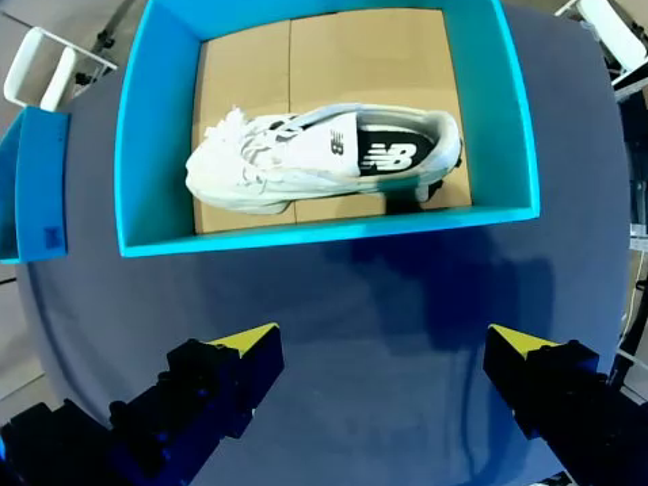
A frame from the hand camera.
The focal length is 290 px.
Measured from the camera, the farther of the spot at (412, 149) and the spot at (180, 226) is the spot at (180, 226).
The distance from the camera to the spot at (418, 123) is 23.3 centimeters.
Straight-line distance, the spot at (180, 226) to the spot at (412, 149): 29.0 centimeters.
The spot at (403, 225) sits 18.6 centimeters from the camera.
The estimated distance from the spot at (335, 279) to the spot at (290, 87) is 24.5 centimeters.
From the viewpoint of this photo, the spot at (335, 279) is 34.3 centimeters away.
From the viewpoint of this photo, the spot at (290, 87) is 32.0 centimeters away.
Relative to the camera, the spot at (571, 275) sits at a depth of 29.3 centimeters.
